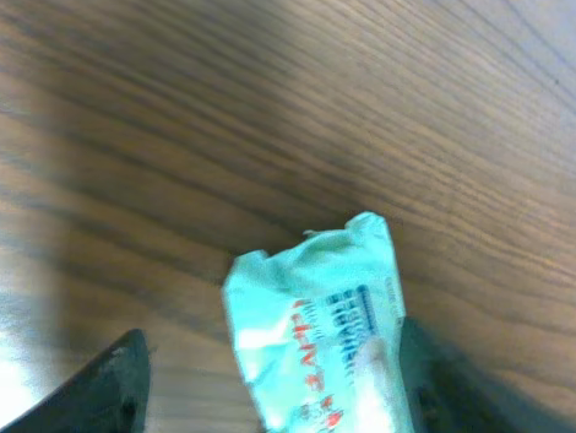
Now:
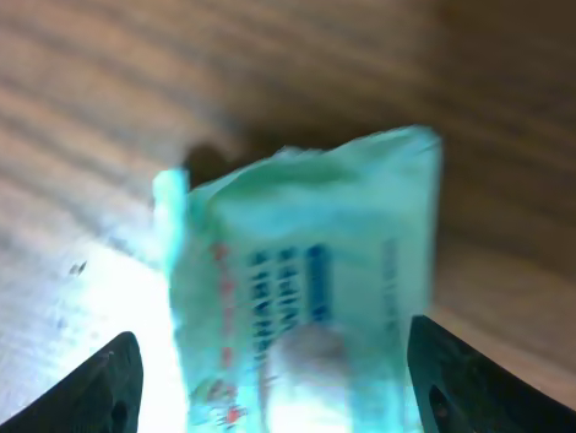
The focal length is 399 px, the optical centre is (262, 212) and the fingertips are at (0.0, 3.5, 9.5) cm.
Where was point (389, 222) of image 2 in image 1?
[384, 267]
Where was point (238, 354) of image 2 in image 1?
[328, 372]
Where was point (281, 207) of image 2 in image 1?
[331, 265]
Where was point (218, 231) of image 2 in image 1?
[301, 286]
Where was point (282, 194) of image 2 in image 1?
[325, 257]
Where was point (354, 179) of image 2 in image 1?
[355, 245]
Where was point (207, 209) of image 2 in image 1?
[290, 271]
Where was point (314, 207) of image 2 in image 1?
[347, 263]
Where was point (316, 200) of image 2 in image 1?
[345, 259]
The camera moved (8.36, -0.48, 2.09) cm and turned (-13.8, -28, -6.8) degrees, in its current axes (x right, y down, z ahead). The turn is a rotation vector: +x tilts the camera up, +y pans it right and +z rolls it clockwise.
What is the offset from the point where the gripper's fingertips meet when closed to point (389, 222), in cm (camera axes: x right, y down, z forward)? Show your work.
Same point in image 1: (384, 267)
Lens distortion: small
Without the rotation = (384, 267) rotated by (13.8, 28, 6.8) degrees = (653, 204)
Parallax in x = 653 - 389 = 264 px
Pixels from centre = 653 - 262 = 391 px
Depth = (focal length × move right - pixels from centre × move ahead) / parallax = (399 × 8.36 - 391 × 2.09) / 264 = (3335.64 - 817.19) / 264 = 2518.45 / 264 = 9.5 cm
Right of the camera = (x - centre x) × depth / focal length = (389 - 262) × 9.5 / 399 = 3.0 cm
Down from the camera = (y - centre y) × depth / focal length = (222 - 212) × 9.5 / 399 = 0.2 cm
From the fingertips = (right, down, depth) - fingertips = (3.0, 0.2, 9.5) - (0.0, 3.5, 9.5) = (3.0, -3.3, 0.0) cm
Would the fingertips close on that exact spot? no
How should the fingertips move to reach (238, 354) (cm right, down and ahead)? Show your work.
Same point in image 1: (328, 372)
Lens distortion: small
Without the rotation = (328, 372) rotated by (13.8, 28, 6.8) degrees = (533, 309)
Parallax in x = 533 - 238 = 295 px
Pixels from centre = 533 - 262 = 271 px
Depth = (focal length × move right - pixels from centre × move ahead) / parallax = (399 × 8.36 - 271 × 2.09) / 295 = (3335.64 - 566.39) / 295 = 2769.25 / 295 = 9.4 cm
Right of the camera = (x - centre x) × depth / focal length = (238 - 262) × 9.4 / 399 = -0.6 cm
Down from the camera = (y - centre y) × depth / focal length = (354 - 212) × 9.4 / 399 = 3.3 cm
From the fingertips = (right, down, depth) - fingertips = (-0.6, 3.3, 9.4) - (0.0, 3.5, 9.5) = (-0.6, -0.2, -0.1) cm
Would the fingertips close on that exact spot? yes
